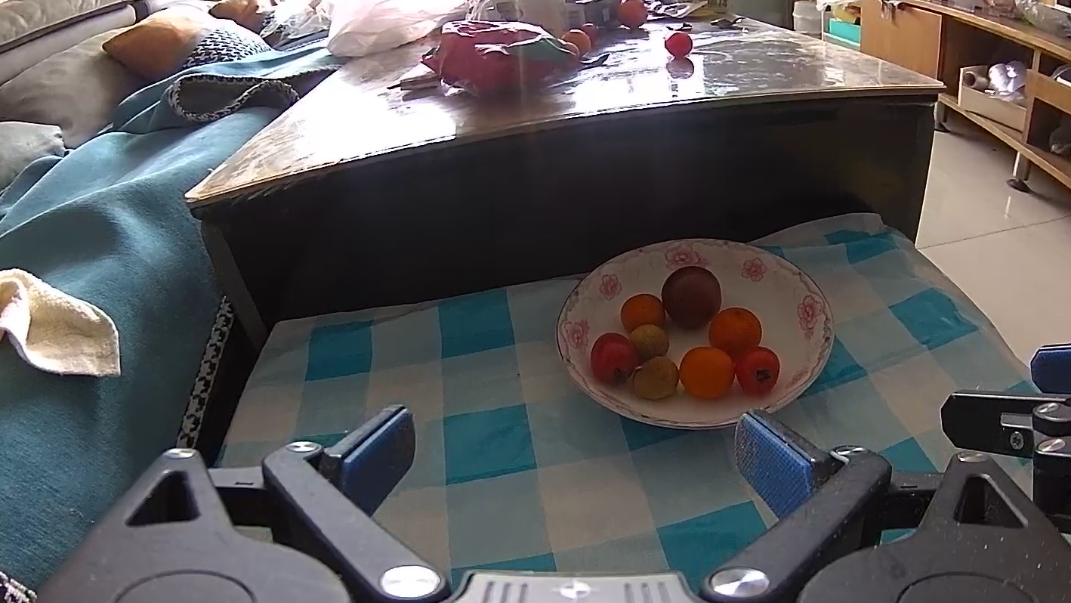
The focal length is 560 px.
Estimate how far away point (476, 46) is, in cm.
41.3
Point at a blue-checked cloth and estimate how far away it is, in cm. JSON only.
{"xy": [524, 474], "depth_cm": 31.6}
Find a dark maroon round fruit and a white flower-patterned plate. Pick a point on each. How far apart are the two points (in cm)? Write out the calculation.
Dark maroon round fruit: pixel (692, 289), depth ≈ 37.2 cm
White flower-patterned plate: pixel (763, 282), depth ≈ 39.6 cm
Offset across the image ≈ 6.0 cm
Depth offset = 39.6 − 37.2 = 2.4 cm
Total distance = √(offset across the image² + depth offset²) = √(6.0² + 2.4²) = 6.5 cm
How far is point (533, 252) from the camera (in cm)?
44.0
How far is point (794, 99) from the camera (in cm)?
38.6
